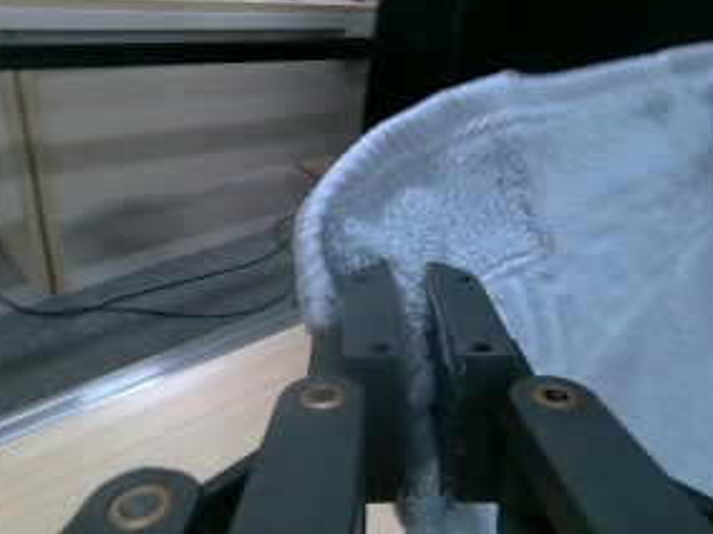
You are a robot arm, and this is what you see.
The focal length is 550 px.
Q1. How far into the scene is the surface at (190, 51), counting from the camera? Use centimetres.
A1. I'd say 101.7 cm.

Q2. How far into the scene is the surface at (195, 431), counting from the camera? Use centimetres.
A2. I'd say 38.5 cm.

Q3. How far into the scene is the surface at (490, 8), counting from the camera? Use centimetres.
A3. I'd say 116.4 cm.

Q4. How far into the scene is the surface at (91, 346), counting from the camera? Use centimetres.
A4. I'd say 131.9 cm.

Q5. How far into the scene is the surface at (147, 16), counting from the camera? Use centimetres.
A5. I'd say 119.3 cm.

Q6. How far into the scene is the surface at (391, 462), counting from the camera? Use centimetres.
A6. I'd say 8.1 cm.

